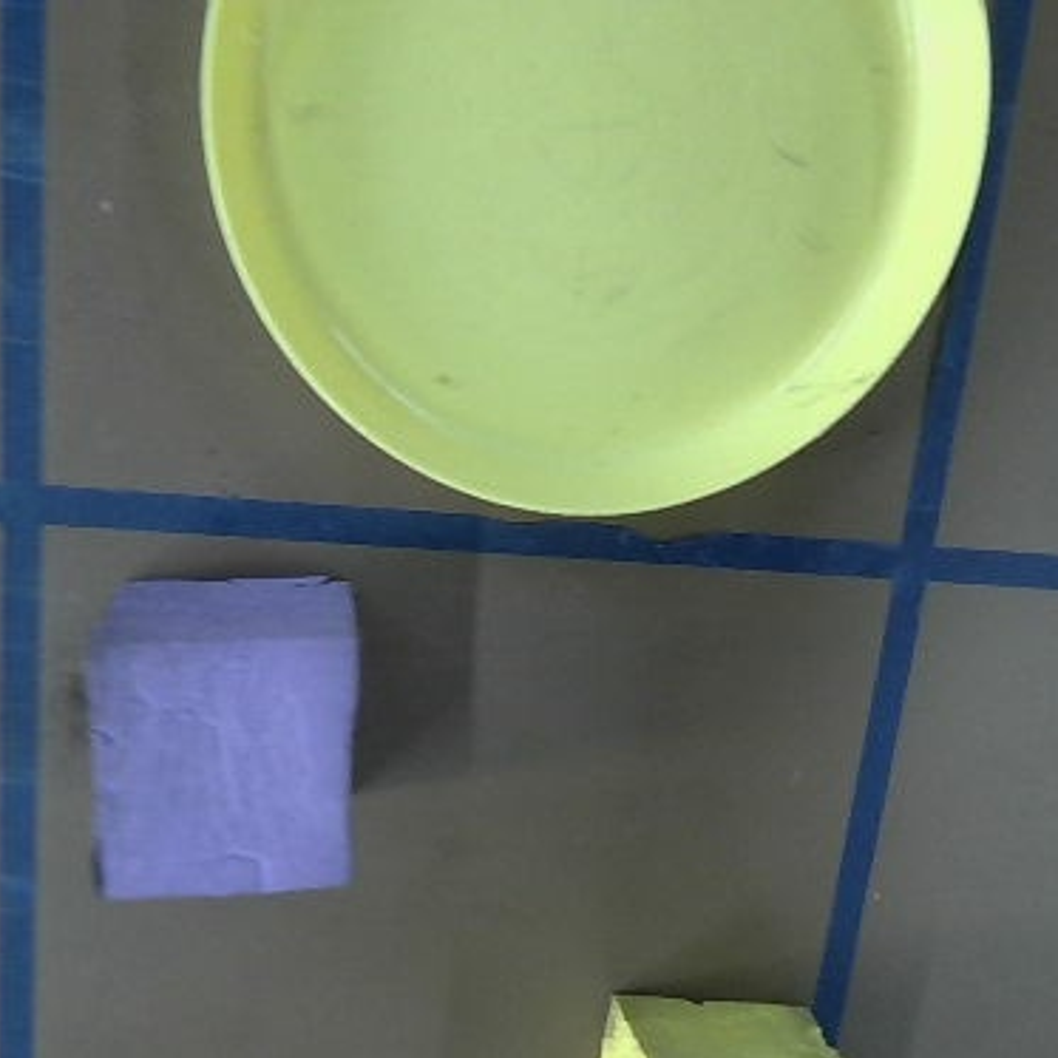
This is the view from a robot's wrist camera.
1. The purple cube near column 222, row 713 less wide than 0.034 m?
no
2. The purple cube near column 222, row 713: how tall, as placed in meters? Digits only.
0.061
